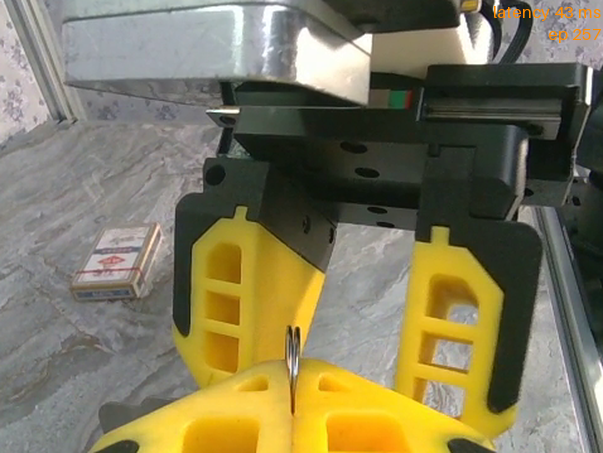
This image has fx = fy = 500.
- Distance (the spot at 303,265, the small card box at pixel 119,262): 0.326 m
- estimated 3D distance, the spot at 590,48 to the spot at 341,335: 0.496 m
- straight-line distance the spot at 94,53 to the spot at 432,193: 0.074 m
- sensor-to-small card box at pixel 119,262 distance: 0.439 m
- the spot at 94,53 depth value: 0.077 m
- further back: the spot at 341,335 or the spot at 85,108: the spot at 85,108
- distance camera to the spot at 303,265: 0.158 m
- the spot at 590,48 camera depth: 0.604 m
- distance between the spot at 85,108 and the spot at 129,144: 0.247 m
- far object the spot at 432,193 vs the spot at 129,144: the spot at 129,144
